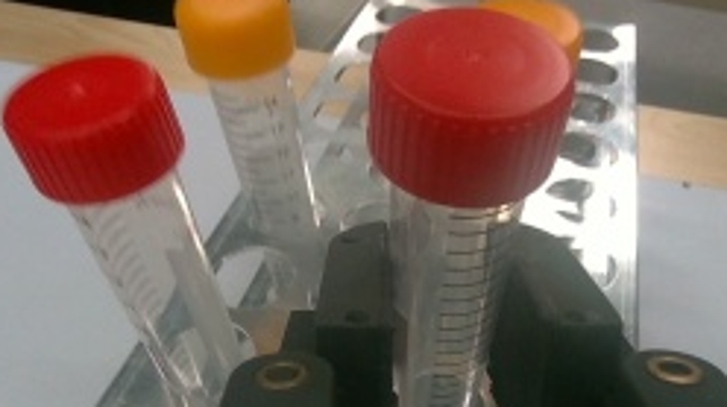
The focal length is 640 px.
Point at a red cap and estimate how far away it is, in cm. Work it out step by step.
Position in the image: (470, 71)
Opposite edges: (370, 108), (567, 108)
Size in the image = 567 - 370 = 197 px
Physical size ≈ 1.8 cm
Depth = focal length × physical size / size in the image = 640 × 1.8 / 197 = 5.8 cm
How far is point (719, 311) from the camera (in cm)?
24.0
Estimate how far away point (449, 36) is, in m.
0.061
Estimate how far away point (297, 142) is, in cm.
13.9
